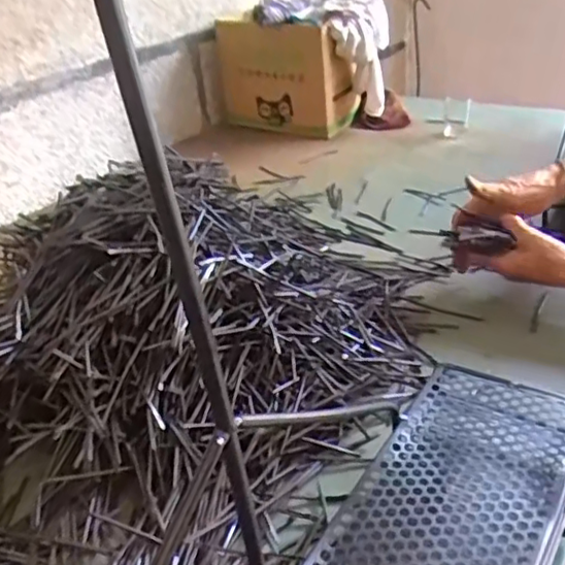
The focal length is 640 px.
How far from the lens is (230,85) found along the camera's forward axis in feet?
5.13

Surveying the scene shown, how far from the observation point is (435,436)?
1.804 feet

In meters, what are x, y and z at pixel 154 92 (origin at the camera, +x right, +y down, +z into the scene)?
(-0.313, -0.464, 1.586)

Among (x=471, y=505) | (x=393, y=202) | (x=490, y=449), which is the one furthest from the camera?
(x=393, y=202)

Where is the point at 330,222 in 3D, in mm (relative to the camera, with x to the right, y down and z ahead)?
(84, -105, 1127)

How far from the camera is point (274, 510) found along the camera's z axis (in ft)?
1.89

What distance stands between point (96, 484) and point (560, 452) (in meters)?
0.42

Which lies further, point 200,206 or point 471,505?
point 200,206

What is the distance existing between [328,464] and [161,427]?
165mm

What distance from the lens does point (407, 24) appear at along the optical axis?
244.3cm

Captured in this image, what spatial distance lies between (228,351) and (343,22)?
952mm

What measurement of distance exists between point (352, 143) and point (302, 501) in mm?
987

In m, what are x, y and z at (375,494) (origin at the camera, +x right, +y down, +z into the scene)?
(0.073, 0.166, 0.496)

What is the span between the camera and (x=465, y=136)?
1.40 metres

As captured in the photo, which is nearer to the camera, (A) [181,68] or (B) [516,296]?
(B) [516,296]

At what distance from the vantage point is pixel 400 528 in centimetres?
46.7

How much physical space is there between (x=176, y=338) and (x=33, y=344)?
0.16 metres

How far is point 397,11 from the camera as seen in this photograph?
256.9 cm

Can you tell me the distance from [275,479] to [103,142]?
102.5 centimetres

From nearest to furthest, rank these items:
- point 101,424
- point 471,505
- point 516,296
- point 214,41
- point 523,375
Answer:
point 471,505 < point 101,424 < point 523,375 < point 516,296 < point 214,41

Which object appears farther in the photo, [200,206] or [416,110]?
[416,110]

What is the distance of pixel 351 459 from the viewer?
631 mm

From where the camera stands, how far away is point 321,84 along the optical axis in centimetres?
143.4
